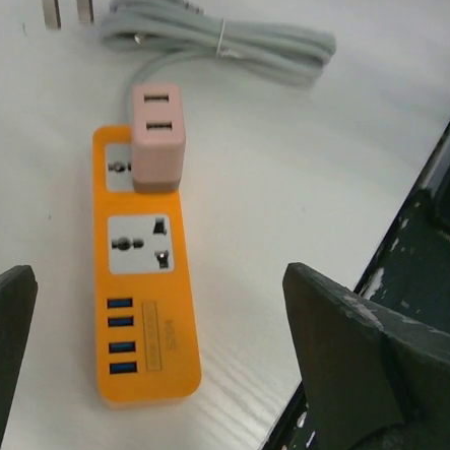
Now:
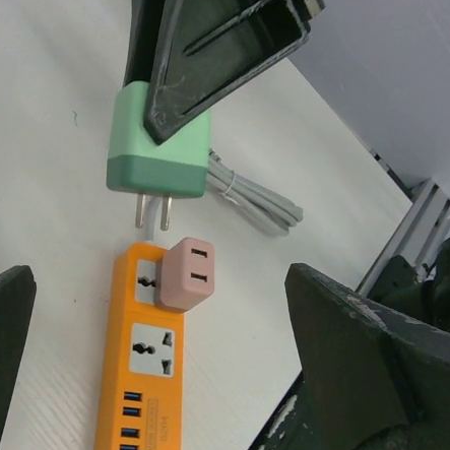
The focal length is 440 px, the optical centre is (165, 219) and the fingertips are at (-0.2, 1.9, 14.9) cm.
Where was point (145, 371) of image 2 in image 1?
[133, 270]
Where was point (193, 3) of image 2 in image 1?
out of view
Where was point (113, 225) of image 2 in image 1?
[85, 125]
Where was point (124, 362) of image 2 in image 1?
[102, 263]
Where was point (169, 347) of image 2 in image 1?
[163, 236]
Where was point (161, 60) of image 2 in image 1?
out of view
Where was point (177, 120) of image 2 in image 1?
out of view
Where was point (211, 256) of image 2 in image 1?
[177, 99]
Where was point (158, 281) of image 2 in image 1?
[132, 161]
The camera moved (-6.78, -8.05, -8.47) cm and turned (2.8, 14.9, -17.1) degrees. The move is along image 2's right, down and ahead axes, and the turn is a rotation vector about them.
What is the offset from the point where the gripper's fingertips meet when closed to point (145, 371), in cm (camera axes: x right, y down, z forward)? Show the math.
In image 1: (133, 270)
Lens distortion: small
Corrected for the turn = (133, 270) rotated by (-2.8, -14.9, 17.1) degrees = (-4, 265)
Shift in x = -4 - 145 = -149 px
Pixels from centre = -4 - 165 = -169 px
Depth = (focal length · move right - pixels from centre · move ahead) / shift = (440 · (-6.78) - (-169) · (-8.47)) / (-149) = (-2983.2 - 1431.43) / (-149) = -4414.63 / (-149) = 29.6 cm
Right of the camera = (x - centre x) · depth / focal length = (145 - 165) · 29.6 / 440 = -1.3 cm
Down from the camera = (y - centre y) · depth / focal length = (371 - 219) · 29.6 / 440 = 10.2 cm
From the fingertips = (right, down, depth) - fingertips = (-1.3, 10.2, 29.6) - (-0.2, 1.9, 14.9) = (-1.1, 8.3, 14.7) cm
Between the fingers? no
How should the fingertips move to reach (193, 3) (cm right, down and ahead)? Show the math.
In image 1: out of view, so can't triangulate
Depth ≈ 18.1 cm
Right of the camera = (x - centre x) · depth / focal length = (193 - 165) · 18.1 / 440 = 1.2 cm
Down from the camera = (y - centre y) · depth / focal length = (3 - 219) · 18.1 / 440 = -8.9 cm
From the fingertips = (right, down, depth) - fingertips = (1.2, -8.9, 18.1) - (-0.2, 1.9, 14.9) = (1.4, -10.8, 3.2) cm
Between the fingers? no
